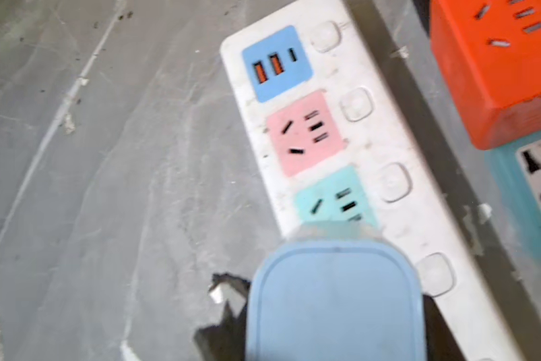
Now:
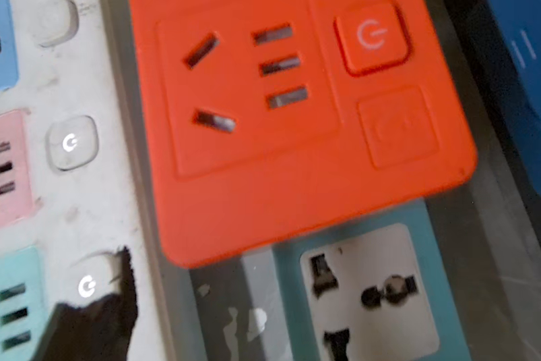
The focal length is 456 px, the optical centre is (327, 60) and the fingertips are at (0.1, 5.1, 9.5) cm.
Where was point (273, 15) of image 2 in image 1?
out of view
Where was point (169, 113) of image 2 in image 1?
[472, 42]
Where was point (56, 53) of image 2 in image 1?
[332, 54]
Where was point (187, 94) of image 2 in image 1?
[480, 32]
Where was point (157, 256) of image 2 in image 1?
[424, 164]
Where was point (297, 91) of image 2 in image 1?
[537, 24]
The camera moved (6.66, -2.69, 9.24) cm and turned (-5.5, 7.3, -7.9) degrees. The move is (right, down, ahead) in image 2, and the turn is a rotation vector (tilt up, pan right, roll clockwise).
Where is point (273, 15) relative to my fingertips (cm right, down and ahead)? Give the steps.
Match in image 1: out of view, so can't triangulate
Depth by eye ≈ 9.2 cm
Right of the camera = (x − centre x) × depth ÷ focal length = (273 − 327) × 9.2 ÷ 456 = -1.1 cm
Down from the camera = (y − centre y) × depth ÷ focal length = (15 − 60) × 9.2 ÷ 456 = -0.9 cm
From the fingertips = (right, down, depth) − fingertips = (-1.1, -0.9, 9.2) − (0.1, 5.1, 9.5) = (-1.2, -6.0, -0.3) cm
Would closing now pinch that exact spot? no
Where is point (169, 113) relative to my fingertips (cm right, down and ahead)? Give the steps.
Match in image 1: (472, 42)
Lens distortion: small
Corrected for the turn = (472, 42) rotated by (5.5, -7.3, 7.9) degrees = (415, 15)
Parallax in x = 415 − 169 = 246 px
Pixels from centre = 415 − 327 = 88 px
Depth = (focal length × move right − pixels from centre × move ahead) ÷ parallax = (456 × 6.66 − 88 × 9.24) ÷ 246 = (3036.96 − 813.12) ÷ 246 = 2223.84 ÷ 246 = 9.0 cm
Right of the camera = (x − centre x) × depth ÷ focal length = (169 − 327) × 9.0 ÷ 456 = -3.1 cm
Down from the camera = (y − centre y) × depth ÷ focal length = (113 − 60) × 9.0 ÷ 456 = 1.0 cm
From the fingertips = (right, down, depth) − fingertips = (-3.1, 1.0, 9.0) − (0.1, 5.1, 9.5) = (-3.2, -4.1, -0.5) cm
Would closing now pinch that exact spot? no
